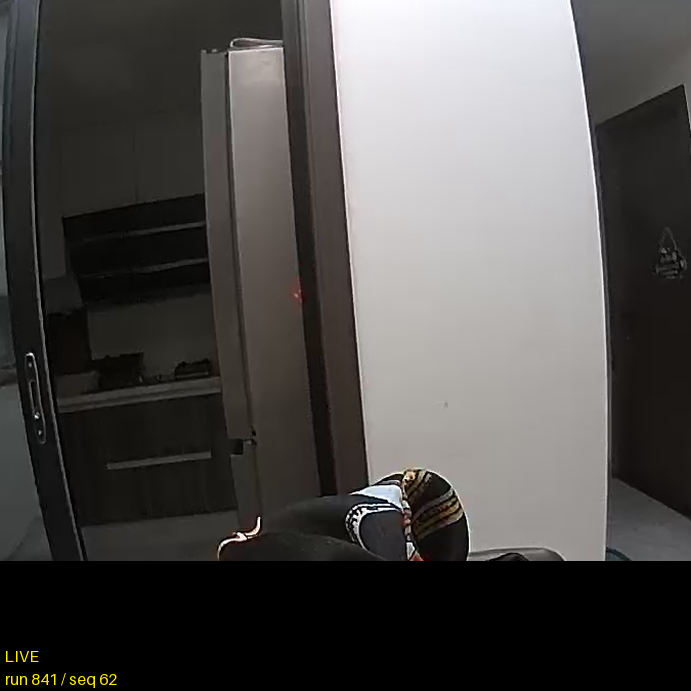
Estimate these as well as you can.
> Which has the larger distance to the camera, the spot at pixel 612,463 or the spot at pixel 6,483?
the spot at pixel 612,463
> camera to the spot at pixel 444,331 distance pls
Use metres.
approx. 1.35 m
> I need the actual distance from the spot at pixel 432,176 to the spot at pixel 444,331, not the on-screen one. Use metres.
approx. 0.34 m
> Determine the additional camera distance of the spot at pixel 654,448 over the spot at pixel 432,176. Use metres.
approx. 1.57 m
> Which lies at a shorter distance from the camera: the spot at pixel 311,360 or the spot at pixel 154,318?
the spot at pixel 311,360
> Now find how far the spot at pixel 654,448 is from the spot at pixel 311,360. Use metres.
approx. 2.37 m
